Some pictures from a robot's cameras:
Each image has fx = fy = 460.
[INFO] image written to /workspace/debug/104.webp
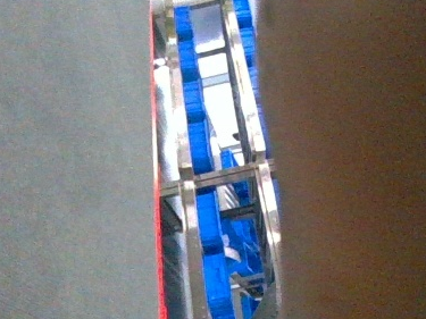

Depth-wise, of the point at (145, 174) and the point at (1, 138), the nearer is the point at (1, 138).
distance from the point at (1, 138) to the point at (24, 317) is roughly 6 inches
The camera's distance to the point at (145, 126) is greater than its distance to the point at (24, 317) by 18 inches.
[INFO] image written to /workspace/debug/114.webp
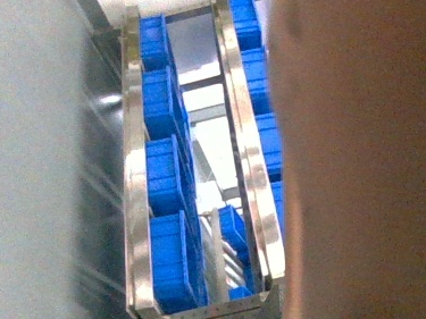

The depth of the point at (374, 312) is 2 inches.
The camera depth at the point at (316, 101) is 2 inches.
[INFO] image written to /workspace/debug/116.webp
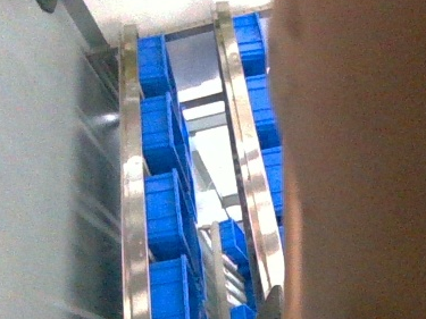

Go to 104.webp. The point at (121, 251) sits 22 inches from the camera.
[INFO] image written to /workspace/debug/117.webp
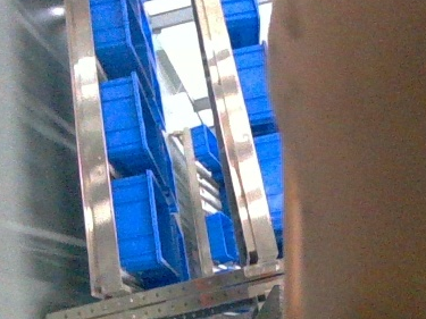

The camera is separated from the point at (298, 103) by 2 inches.
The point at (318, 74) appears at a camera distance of 2 inches.
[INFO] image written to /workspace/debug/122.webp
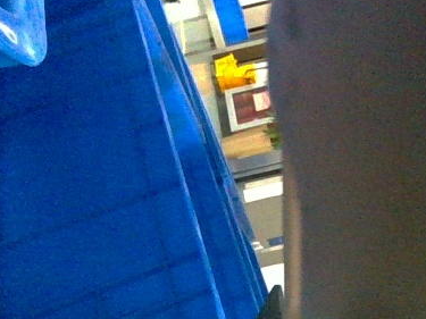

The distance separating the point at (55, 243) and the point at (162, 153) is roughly 4 inches.
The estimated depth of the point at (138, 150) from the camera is 16 inches.
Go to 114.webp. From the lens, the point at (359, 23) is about 2 inches away.
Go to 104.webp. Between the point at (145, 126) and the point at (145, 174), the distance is 4 inches.
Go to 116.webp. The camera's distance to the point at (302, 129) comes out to 2 inches.
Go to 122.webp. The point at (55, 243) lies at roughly 14 inches from the camera.
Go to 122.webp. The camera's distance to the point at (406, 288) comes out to 2 inches.
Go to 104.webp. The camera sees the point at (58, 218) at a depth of 17 inches.
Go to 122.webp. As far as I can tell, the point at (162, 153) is 15 inches from the camera.
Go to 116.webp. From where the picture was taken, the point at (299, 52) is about 2 inches away.
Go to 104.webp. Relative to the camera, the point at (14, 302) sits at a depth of 14 inches.
